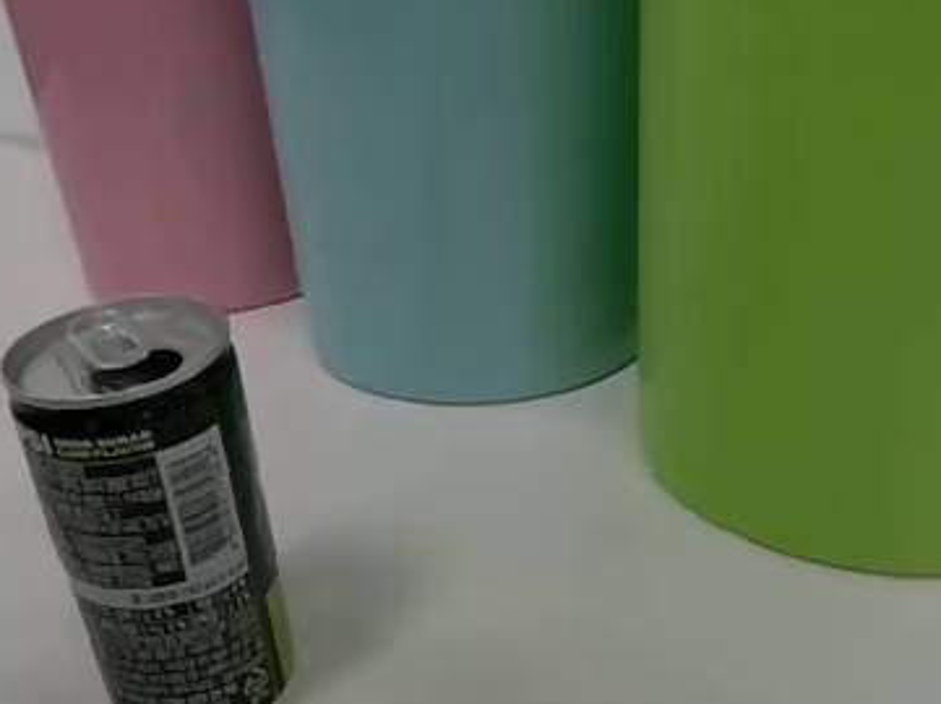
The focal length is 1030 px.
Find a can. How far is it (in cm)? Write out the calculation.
Position in the image: (142, 452)
Edges: (56, 546), (260, 490)
Span in the image = √((260 − 56)² + (546 − 490)²) = 212 px
True span ≈ 4.9 cm
Distance from the camera = focal length × true span ÷ span in the image = 1030 × 4.9 ÷ 212 = 23.8 cm
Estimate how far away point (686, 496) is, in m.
0.321
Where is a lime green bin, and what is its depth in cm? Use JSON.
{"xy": [809, 196], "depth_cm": 24.3}
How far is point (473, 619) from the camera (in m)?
0.294
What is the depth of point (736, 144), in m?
0.251
